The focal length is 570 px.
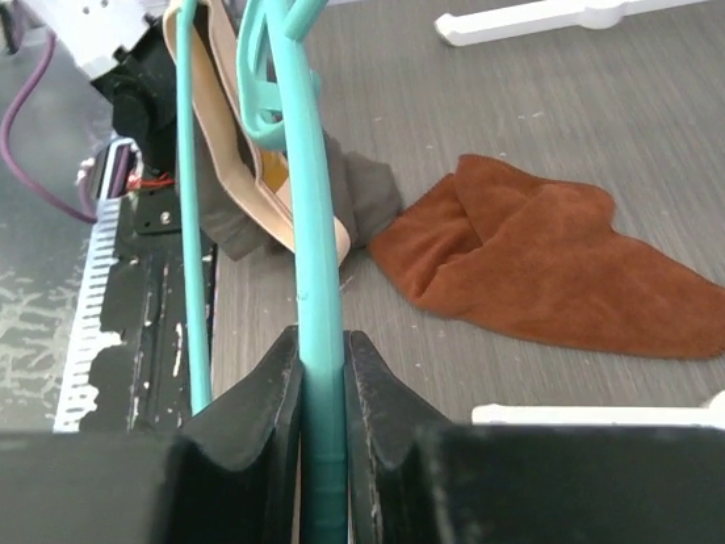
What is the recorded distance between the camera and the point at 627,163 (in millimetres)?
553

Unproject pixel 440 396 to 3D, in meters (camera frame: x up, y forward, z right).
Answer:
(-0.097, 0.448, 0.060)

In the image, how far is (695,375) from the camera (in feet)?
1.45

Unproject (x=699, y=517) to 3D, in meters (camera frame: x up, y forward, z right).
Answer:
(-0.014, 0.032, 0.019)

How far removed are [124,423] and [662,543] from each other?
481 mm

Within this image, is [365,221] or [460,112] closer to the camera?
[365,221]

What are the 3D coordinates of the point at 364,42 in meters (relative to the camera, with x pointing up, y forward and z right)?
(0.276, 0.685, 0.002)

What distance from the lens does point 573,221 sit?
46.1cm

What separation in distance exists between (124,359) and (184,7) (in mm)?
315

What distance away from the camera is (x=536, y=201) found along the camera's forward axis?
466 millimetres

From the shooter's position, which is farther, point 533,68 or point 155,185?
point 533,68

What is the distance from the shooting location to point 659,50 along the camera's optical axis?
63.2 cm

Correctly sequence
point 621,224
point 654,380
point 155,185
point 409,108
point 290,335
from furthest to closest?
point 409,108, point 155,185, point 621,224, point 654,380, point 290,335

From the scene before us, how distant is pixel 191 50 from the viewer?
0.30 m

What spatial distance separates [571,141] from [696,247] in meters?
0.15

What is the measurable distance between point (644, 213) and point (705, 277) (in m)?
0.08

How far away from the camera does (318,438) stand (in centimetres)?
10.7

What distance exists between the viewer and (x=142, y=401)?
462 millimetres

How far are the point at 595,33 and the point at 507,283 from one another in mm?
383

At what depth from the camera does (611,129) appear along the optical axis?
1.894 feet

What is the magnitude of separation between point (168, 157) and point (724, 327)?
510 mm

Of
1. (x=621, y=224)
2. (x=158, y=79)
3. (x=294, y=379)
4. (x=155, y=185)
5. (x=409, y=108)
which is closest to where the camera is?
(x=294, y=379)

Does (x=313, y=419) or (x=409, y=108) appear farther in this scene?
(x=409, y=108)
